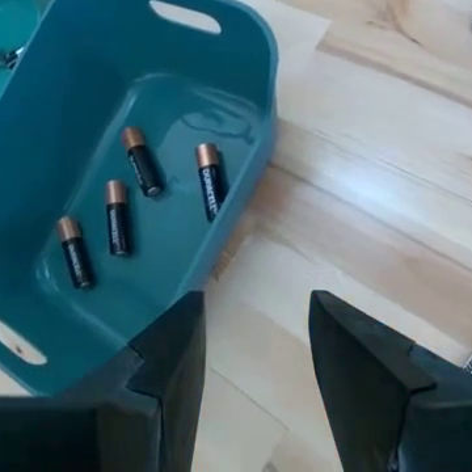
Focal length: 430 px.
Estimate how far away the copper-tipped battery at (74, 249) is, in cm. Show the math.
Physical size ≈ 5.0 cm
Endpoints: (65, 216), (85, 287)
Size in pixels = √((85 - 65)² + (287 - 216)²) = 74 px
Distance from the camera = focal length × physical size / size in pixels = 430 × 5.0 / 74 = 29.1 cm
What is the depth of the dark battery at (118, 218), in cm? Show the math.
Physical size ≈ 5.0 cm
Endpoints: (115, 180), (121, 254)
Size in pixels = √((121 - 115)² + (254 - 180)²) = 74 px
Distance from the camera = focal length × physical size / size in pixels = 430 × 5.0 / 74 = 29.1 cm
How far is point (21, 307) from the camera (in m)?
0.27
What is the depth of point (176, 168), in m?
0.28
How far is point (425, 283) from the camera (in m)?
0.22
